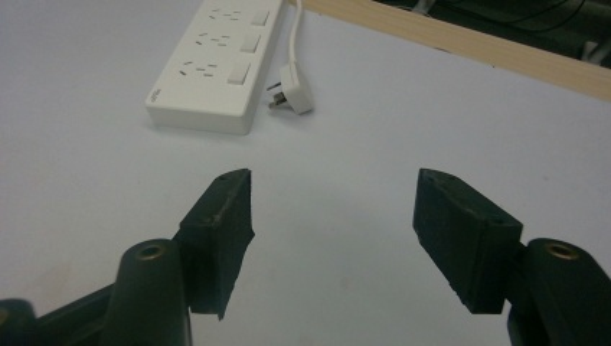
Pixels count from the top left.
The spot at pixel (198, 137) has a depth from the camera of 0.267 meters.
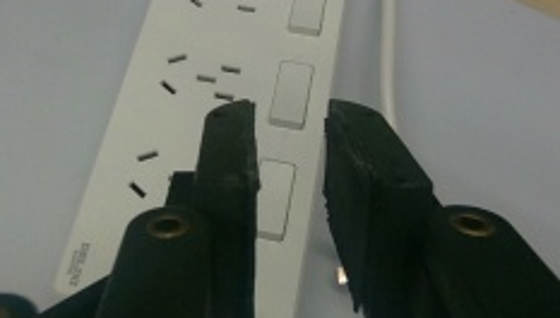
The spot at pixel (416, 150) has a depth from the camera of 0.227 meters.
